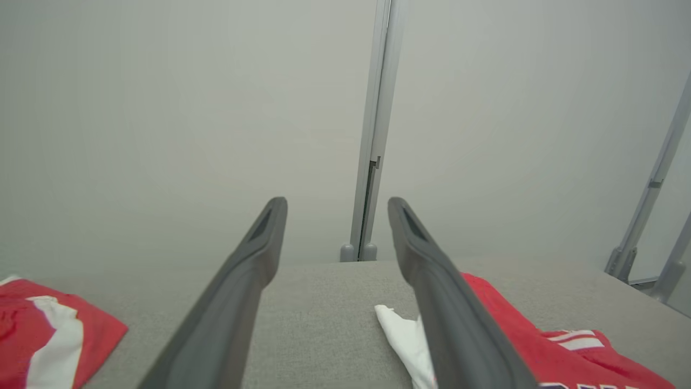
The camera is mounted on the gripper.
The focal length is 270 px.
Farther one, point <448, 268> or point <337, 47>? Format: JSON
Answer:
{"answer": "point <337, 47>"}
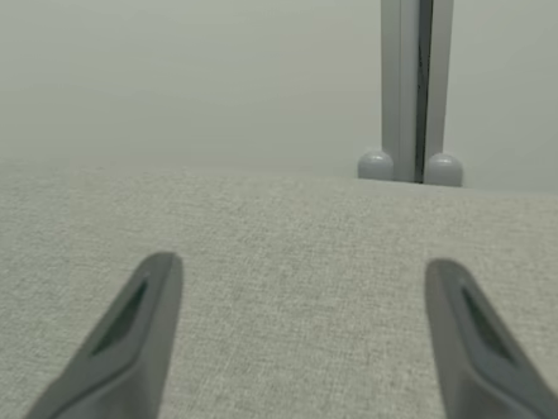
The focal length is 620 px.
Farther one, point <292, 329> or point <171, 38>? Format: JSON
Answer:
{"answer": "point <171, 38>"}
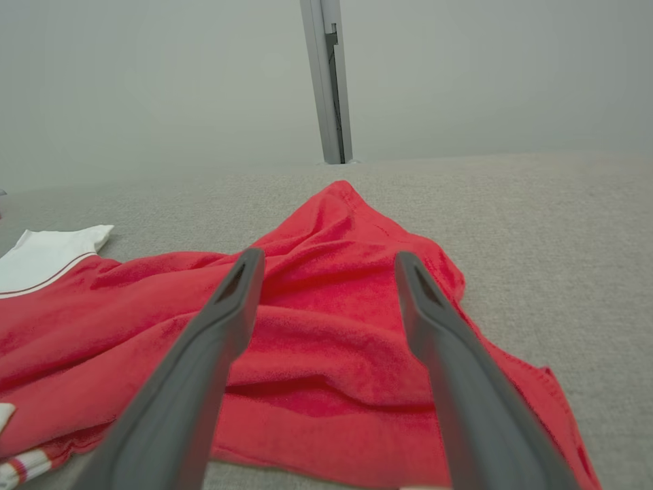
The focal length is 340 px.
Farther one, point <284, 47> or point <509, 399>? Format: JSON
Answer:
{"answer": "point <284, 47>"}
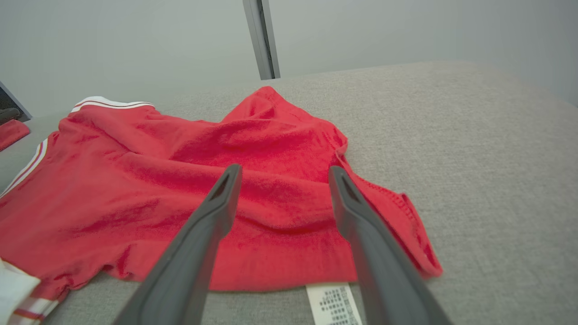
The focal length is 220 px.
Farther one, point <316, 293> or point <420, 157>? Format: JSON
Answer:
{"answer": "point <420, 157>"}
